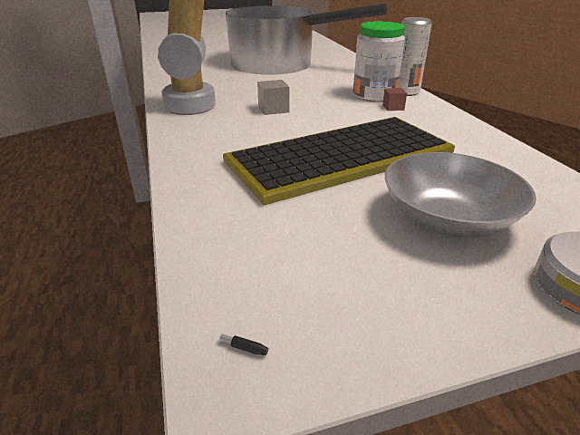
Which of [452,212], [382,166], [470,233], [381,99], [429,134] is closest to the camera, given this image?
[470,233]

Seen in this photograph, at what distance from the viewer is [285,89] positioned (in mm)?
723

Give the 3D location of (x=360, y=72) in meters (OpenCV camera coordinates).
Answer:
(0.129, -0.267, 0.775)

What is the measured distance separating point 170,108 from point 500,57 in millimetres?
3454

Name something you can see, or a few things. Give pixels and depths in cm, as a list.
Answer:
- can (414, 53): 77.7 cm
- keyboard (329, 158): 55.7 cm

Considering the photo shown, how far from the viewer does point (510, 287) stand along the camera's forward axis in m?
0.377

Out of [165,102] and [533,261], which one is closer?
[533,261]

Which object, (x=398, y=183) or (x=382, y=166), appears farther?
(x=382, y=166)

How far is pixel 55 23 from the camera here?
296.0 cm

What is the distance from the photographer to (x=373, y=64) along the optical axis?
29.59 inches

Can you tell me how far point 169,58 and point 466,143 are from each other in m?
0.488

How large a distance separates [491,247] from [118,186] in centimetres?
235.9

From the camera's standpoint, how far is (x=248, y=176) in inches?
20.53

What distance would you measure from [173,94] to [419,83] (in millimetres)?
459

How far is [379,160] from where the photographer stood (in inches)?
21.90

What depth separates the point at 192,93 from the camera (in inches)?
28.53

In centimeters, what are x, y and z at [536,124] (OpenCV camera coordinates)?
(189.2, -71.2, 323.8)

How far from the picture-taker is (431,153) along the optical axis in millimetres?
506
